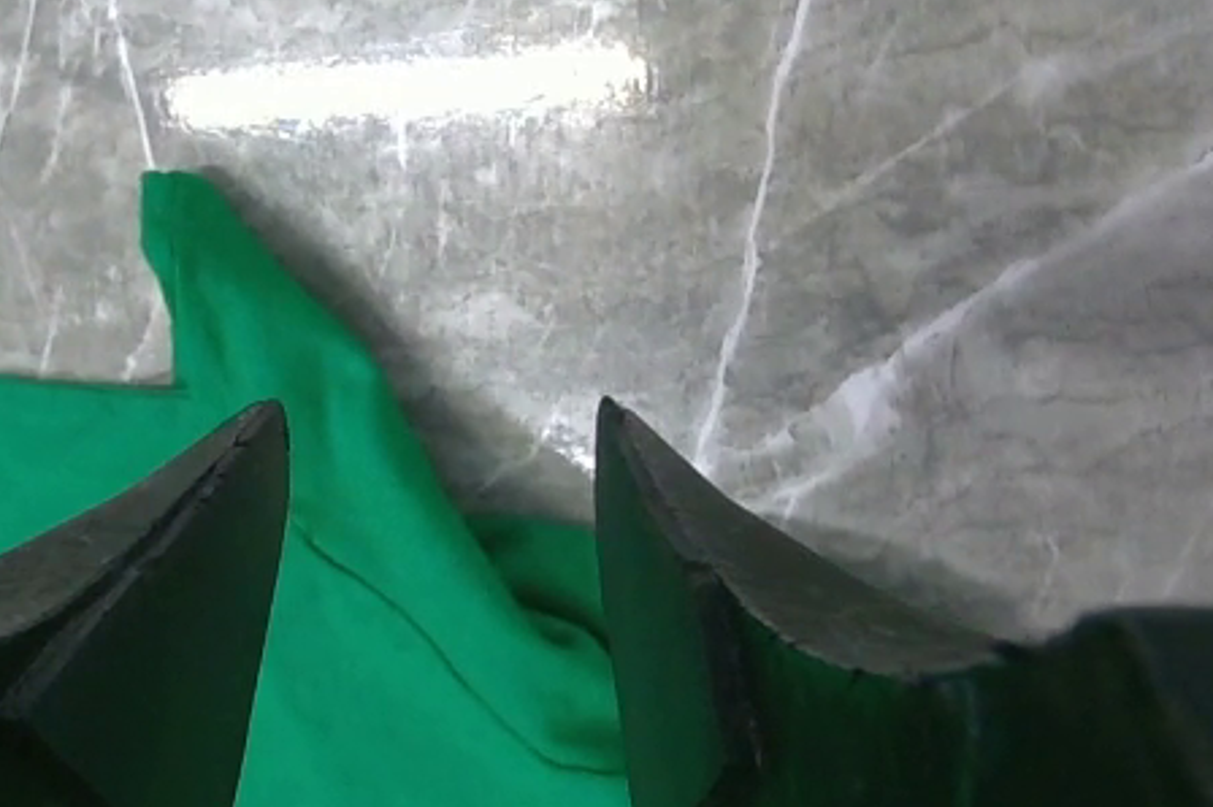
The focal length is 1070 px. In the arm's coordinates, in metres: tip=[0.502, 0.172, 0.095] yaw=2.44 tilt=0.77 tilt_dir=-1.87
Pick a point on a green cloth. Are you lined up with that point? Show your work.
Green cloth: at (431, 802)
Where the gripper would land if lowered vertically: (584, 323)
Offset right in the picture ≈ -0.035 m
Offset up in the picture ≈ -0.117 m
Picture right, in the arm's axes = (cos(yaw), sin(yaw)) = (cos(2.44), sin(2.44)) = (-0.764, 0.645)
Picture up, in the arm's axes = (-sin(yaw), cos(yaw)) = (-0.645, -0.764)
Move = offset right · picture right + offset up · picture up = -0.035 · (-0.764, 0.645) + (-0.117) · (-0.645, -0.764) = (0.102, 0.067) m
New position = tip + move = (0.502, 0.172) + (0.102, 0.067) = (0.604, 0.239) m
Length of the move = √(0.102² + 0.067²) = 0.122 m
Lined up (within 0.02 m)? 0.122 ≥ 0.02, so no
